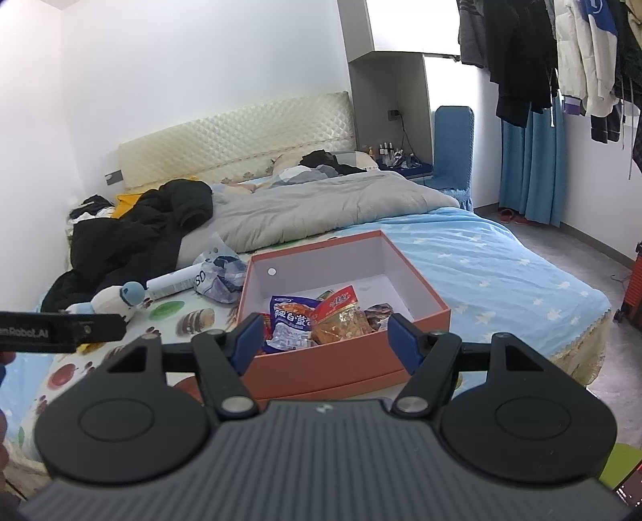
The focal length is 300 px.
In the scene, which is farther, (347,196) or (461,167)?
(461,167)

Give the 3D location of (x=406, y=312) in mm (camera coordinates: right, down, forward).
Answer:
(156, 124, 558)

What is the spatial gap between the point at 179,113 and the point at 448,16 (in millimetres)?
2062

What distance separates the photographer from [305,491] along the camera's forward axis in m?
0.034

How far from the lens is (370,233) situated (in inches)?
26.17

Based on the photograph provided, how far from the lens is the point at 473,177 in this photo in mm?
2053

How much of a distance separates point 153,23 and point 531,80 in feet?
8.290

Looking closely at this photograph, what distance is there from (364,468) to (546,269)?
2.551 feet

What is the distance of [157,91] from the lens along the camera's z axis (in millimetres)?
1729

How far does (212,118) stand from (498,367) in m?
2.208

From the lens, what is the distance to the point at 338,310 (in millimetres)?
494

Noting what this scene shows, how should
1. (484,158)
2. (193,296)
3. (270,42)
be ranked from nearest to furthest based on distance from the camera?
(193,296) → (270,42) → (484,158)

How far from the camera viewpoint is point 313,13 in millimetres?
1748

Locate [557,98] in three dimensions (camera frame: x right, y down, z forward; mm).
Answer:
(1570, -1027, 1374)

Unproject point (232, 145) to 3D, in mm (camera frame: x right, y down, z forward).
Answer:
(-673, -736, 1953)

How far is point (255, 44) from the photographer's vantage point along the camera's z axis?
1.772m

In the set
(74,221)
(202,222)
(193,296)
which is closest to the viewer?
(193,296)

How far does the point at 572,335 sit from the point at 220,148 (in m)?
2.153

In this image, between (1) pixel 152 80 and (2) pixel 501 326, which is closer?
(2) pixel 501 326

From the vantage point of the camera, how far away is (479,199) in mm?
2148

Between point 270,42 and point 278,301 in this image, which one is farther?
point 270,42

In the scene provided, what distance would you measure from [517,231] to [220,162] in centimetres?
224.3

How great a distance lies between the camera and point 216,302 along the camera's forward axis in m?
0.701
